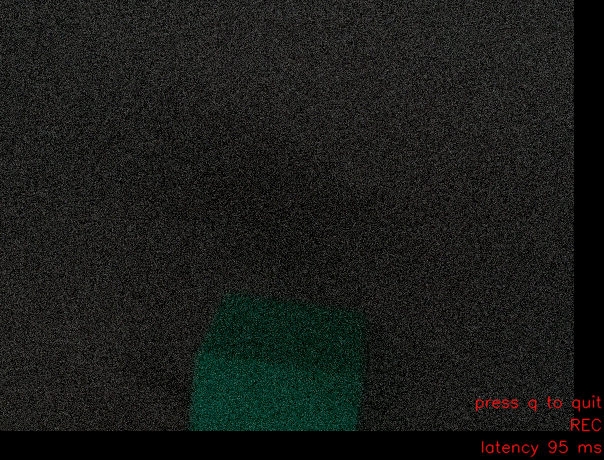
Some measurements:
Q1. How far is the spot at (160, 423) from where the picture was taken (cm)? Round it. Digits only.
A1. 20

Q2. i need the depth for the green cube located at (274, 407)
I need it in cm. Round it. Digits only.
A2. 15

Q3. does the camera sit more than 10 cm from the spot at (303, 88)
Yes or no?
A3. yes

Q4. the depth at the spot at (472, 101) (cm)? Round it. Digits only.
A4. 17

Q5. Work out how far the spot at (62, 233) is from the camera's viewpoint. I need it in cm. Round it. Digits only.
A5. 19

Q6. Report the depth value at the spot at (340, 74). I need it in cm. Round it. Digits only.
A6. 17

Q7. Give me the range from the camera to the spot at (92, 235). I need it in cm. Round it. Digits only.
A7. 19

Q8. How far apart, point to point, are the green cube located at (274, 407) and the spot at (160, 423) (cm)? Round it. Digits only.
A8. 5

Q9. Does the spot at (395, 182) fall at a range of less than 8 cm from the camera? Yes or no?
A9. no

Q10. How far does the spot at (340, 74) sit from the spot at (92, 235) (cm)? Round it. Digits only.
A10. 7

